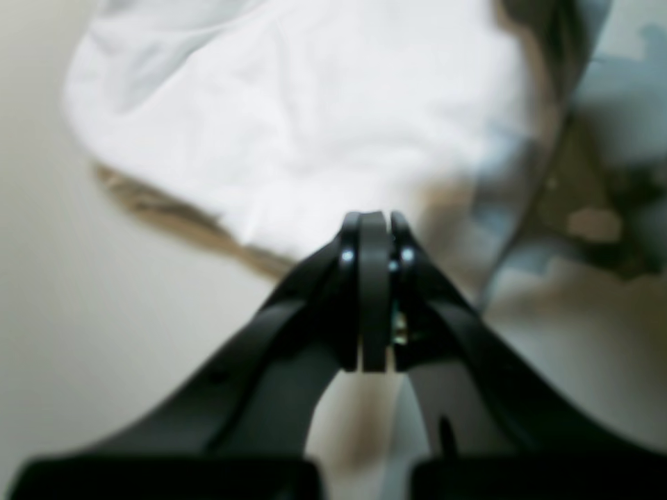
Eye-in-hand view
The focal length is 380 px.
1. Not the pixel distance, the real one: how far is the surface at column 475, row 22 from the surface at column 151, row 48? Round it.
19 centimetres
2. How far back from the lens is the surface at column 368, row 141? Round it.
20 centimetres
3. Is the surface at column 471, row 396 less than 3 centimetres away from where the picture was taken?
No
